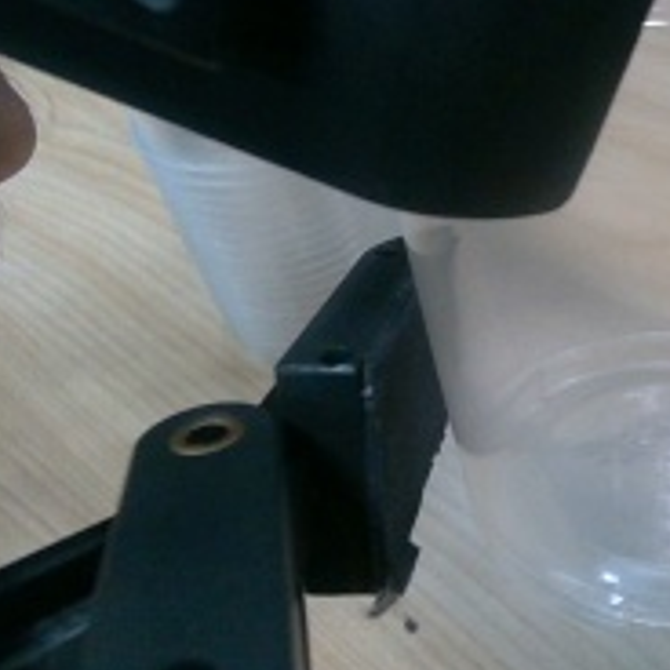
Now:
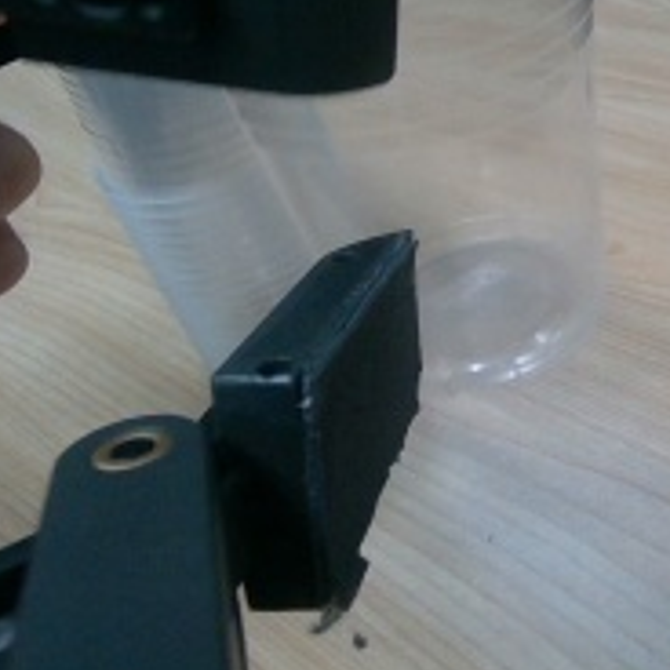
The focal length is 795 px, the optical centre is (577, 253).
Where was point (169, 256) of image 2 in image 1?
[205, 224]
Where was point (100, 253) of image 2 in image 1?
[116, 184]
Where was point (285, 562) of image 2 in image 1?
on the gripper
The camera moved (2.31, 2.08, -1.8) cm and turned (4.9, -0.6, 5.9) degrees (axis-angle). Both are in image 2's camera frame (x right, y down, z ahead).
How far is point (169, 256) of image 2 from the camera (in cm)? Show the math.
Match in image 1: (205, 224)
Lens distortion: small
Without the rotation = (205, 224) rotated by (-4.9, 0.6, -5.9) degrees = (217, 330)
Parallax in y = 330 - 256 = 74 px
Pixels from centre = 330 - 253 = 77 px
Depth = (focal length * move down - pixels from centre * move ahead) / parallax = (795 * 2.08 - 77 * (-1.8)) / 74 = (1653.6 - (-138.6)) / 74 = 1792.2 / 74 = 24.2 cm
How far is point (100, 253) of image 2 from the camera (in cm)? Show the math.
Match in image 1: (116, 184)
Lens distortion: small
Without the rotation = (116, 184) rotated by (-4.9, 0.6, -5.9) degrees = (126, 299)
Parallax in y = 299 - 253 = 46 px
Pixels from centre = 299 - 253 = 46 px
Depth = (focal length * move down - pixels from centre * move ahead) / parallax = (795 * 2.08 - 46 * (-1.8)) / 46 = (1653.6 - (-82.8)) / 46 = 1736.4 / 46 = 37.7 cm
